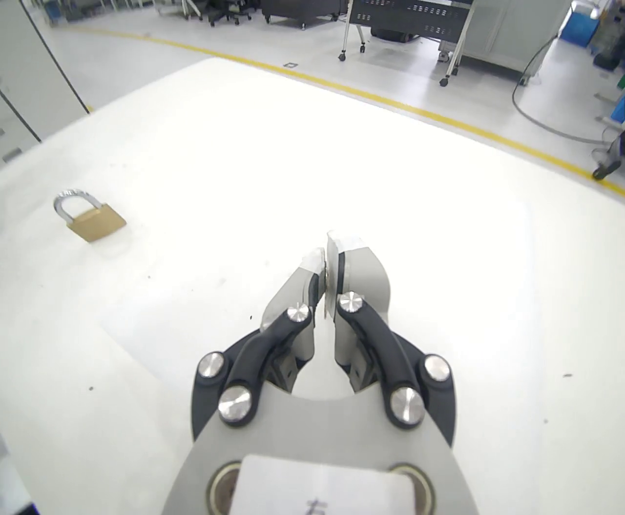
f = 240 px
[request] Estimate depth: point [284, 69].
[reply] Approx. 2.38 metres
[request] Please report the distance between the lens and point [364, 50].
[reply] Approx. 2.66 metres
[request] Give me the depth of point [122, 377].
[reply] Approx. 0.18 metres
[request] Find the distance between point [122, 377] and point [104, 295].
[reply] Approx. 0.09 metres
[request] What's the distance from my viewpoint to point [404, 73]?
[reply] Approx. 2.23 metres
